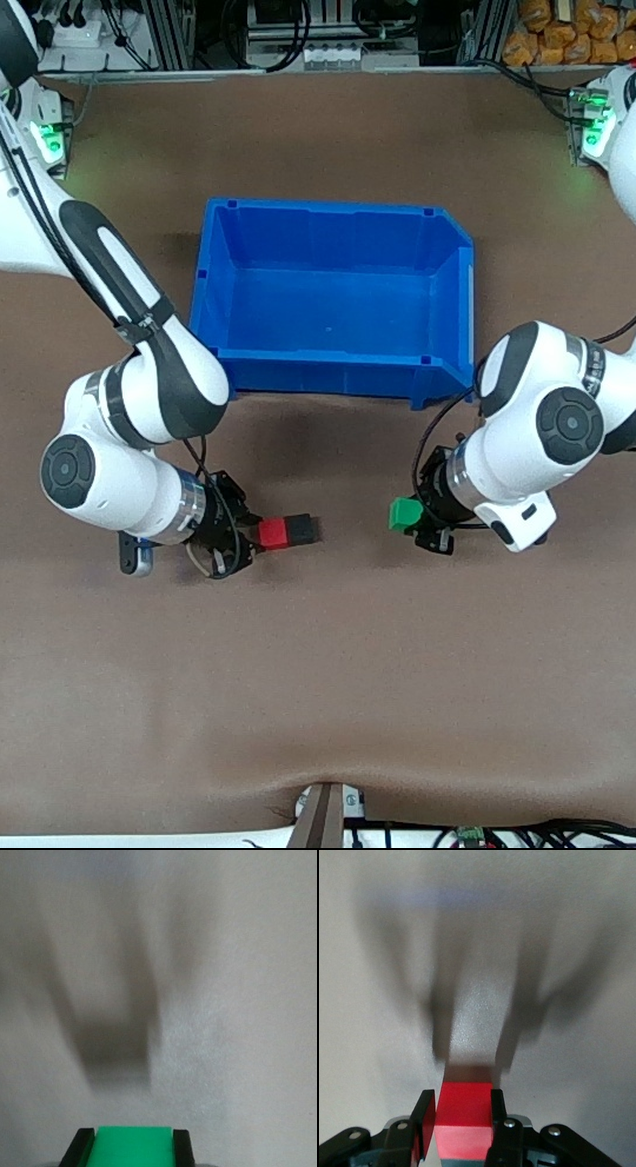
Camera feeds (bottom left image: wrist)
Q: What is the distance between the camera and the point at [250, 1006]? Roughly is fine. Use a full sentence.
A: The range from the camera to the point at [250, 1006] is 19 cm.
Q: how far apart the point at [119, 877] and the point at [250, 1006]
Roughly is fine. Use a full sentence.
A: distance from the point at [119, 877] to the point at [250, 1006] is roughly 9 cm
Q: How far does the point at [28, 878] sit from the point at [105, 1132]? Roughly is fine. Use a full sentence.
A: Measured point to point, the point at [105, 1132] and the point at [28, 878] are 11 cm apart.
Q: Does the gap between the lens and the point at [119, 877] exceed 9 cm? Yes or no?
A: yes
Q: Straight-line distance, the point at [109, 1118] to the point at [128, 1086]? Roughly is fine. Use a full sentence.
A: The 3D distance between the point at [109, 1118] and the point at [128, 1086] comes to 3 cm.
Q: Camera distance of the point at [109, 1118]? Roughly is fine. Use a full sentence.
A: The z-distance from the camera to the point at [109, 1118] is 21 cm.
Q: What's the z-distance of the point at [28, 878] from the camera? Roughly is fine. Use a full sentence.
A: The image puts the point at [28, 878] at a depth of 15 cm.
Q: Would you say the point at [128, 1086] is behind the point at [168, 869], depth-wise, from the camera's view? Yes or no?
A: yes
